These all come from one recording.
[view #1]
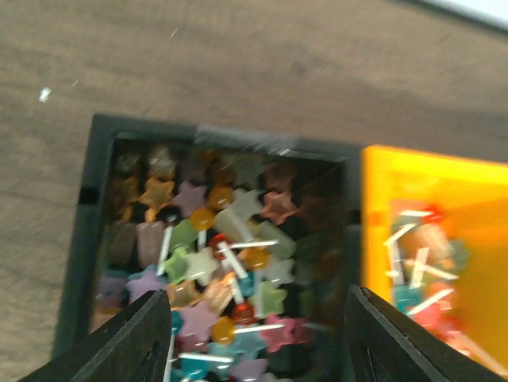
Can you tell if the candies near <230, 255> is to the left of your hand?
Yes.
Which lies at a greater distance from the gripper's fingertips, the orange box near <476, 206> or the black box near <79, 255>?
orange box
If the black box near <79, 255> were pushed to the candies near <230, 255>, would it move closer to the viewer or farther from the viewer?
farther
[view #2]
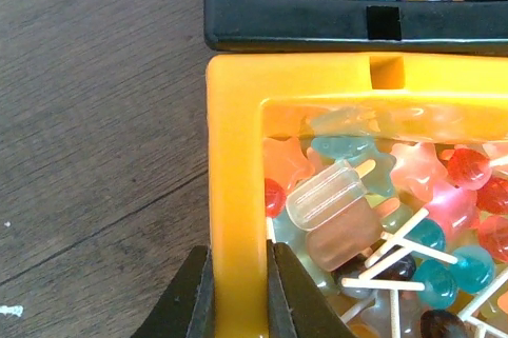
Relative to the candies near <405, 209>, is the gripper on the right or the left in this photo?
left
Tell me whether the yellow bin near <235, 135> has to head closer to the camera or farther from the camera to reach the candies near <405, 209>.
farther
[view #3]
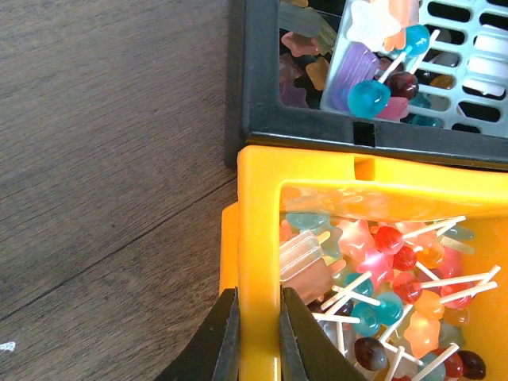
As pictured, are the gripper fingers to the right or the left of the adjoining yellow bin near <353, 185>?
left
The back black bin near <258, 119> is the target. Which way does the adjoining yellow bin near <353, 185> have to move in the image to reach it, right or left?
left
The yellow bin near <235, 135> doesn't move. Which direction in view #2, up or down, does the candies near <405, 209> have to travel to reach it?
up
